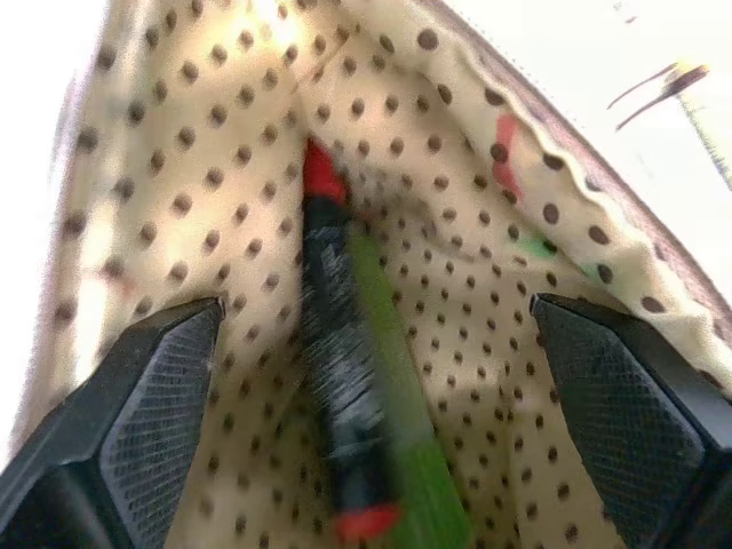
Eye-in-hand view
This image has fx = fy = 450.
How far would I have to move to get from the markers located at <342, 412> to the spot at <460, 182> in a straight line (centimetres)? Straight line: 6.1 centimeters.
The spot at <438, 451> is how far from the spot at <56, 236> (centimetres)? ~9.8 centimeters
What is the distance between the spot at <527, 448> and the spot at <455, 452>, measured point to point (centimetres)? About 2.3 centimeters.
Which has the larger distance to the camera, the spot at <460, 182> or the spot at <455, 452>? It would be the spot at <455, 452>.
Report the depth value at the markers located at <342, 412>. Answer in centimetres. Around 11.0 centimeters.
What distance separates the spot at <478, 217> from the spot at <219, 403> (centimetres)? Just about 7.4 centimeters.
